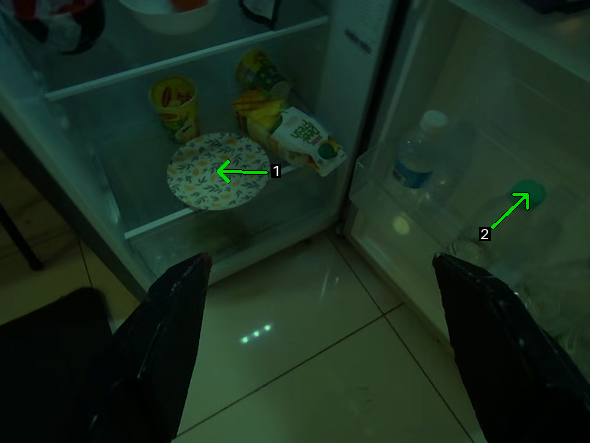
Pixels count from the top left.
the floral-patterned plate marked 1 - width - 0.149 m
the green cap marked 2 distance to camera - 0.377 m
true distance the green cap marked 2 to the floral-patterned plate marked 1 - 0.394 m
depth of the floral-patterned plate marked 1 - 0.544 m
